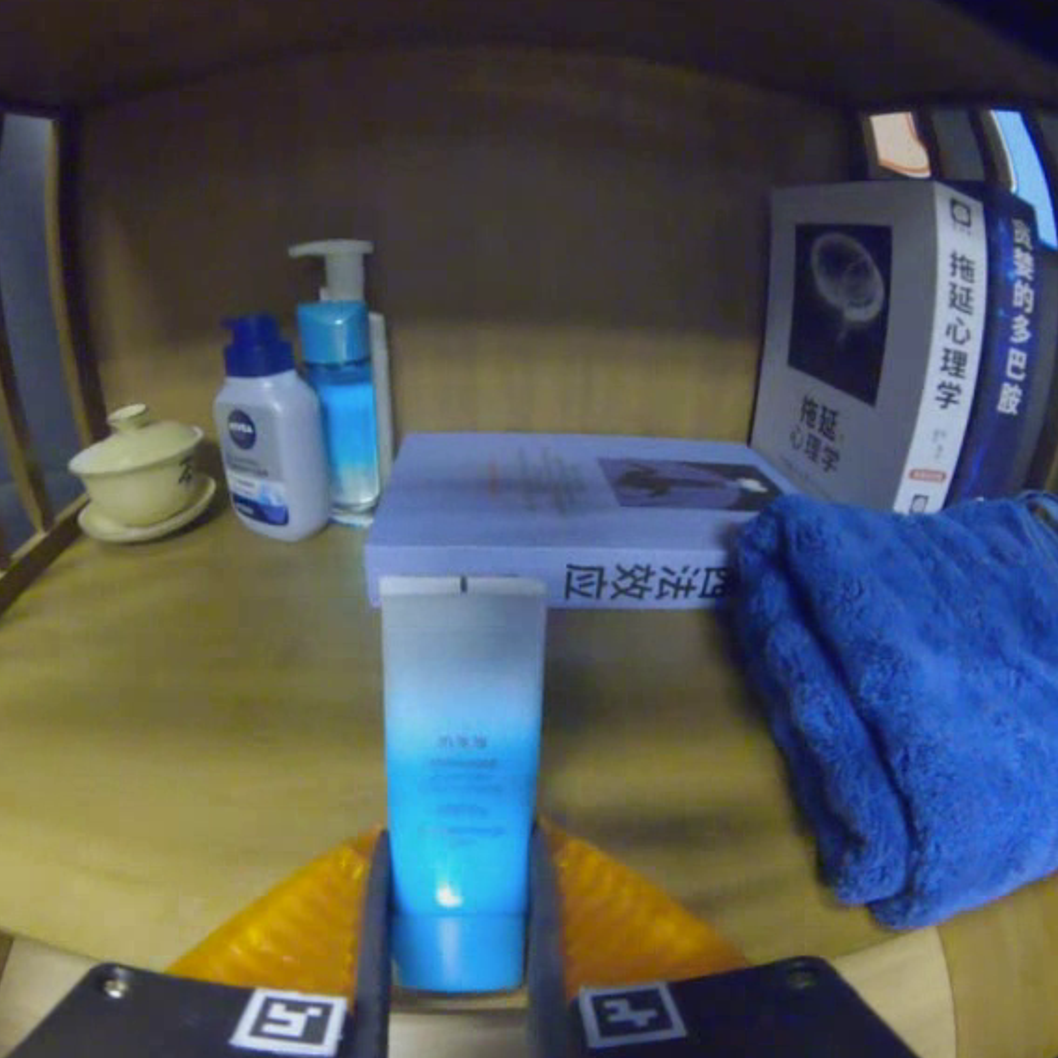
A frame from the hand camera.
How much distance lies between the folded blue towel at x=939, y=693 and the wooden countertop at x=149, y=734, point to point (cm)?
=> Approx. 26.3 centimeters
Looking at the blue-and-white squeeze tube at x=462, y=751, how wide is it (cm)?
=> Approx. 3.1 centimeters
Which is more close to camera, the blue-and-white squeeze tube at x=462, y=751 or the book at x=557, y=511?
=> The blue-and-white squeeze tube
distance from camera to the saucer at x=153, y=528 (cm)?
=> Approx. 32.3 centimeters
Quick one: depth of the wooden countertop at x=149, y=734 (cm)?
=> Approx. 20.5 centimeters
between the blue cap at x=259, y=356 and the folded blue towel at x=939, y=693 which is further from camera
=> The blue cap
